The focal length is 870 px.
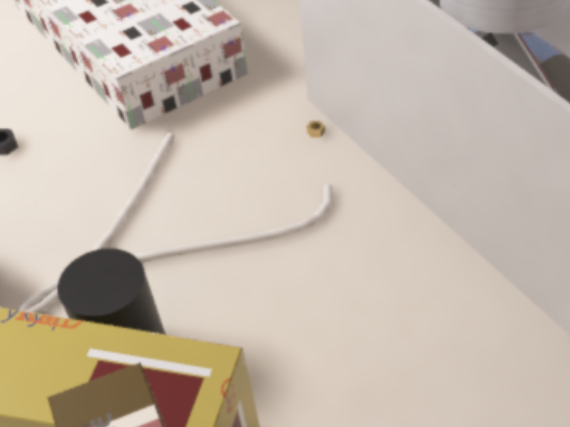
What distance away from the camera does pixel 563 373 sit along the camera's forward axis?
542 millimetres

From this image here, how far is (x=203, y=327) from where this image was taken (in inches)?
23.22

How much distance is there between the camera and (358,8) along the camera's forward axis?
59.3cm

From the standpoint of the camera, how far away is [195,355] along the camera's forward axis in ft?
1.521

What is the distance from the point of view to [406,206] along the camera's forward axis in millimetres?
646

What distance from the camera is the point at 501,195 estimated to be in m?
0.552

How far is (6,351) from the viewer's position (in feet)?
1.559

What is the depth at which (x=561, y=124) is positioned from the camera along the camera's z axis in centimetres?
46.7
